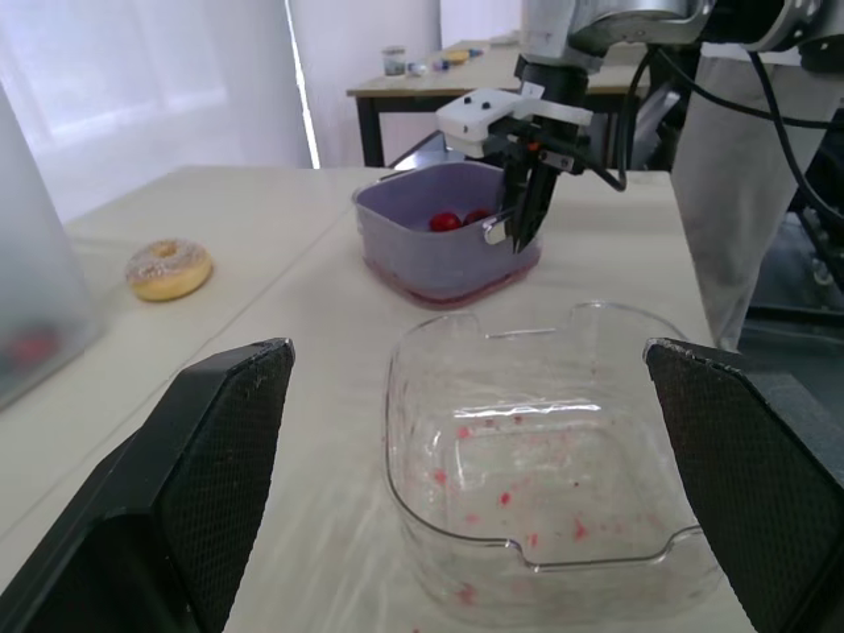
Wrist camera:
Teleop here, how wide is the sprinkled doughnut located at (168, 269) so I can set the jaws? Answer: Approximately 0.077 meters.
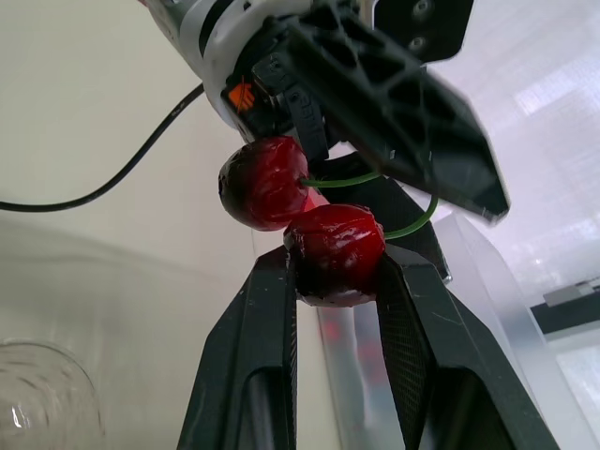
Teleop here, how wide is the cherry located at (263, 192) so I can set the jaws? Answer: Approximately 0.026 meters.
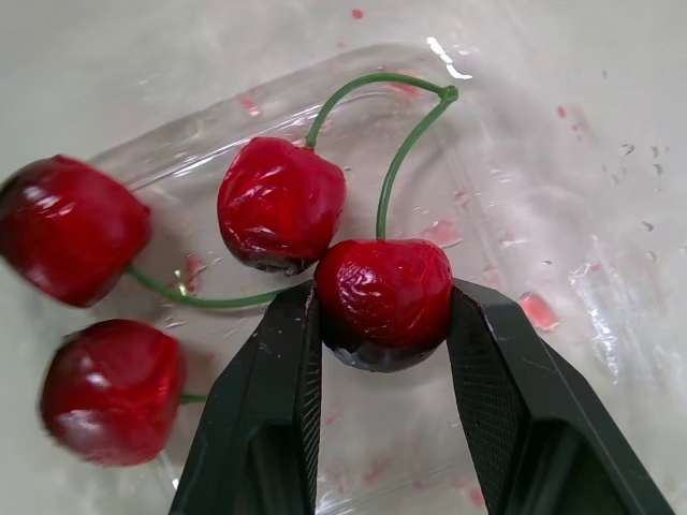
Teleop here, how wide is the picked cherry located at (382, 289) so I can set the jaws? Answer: Approximately 0.028 meters.
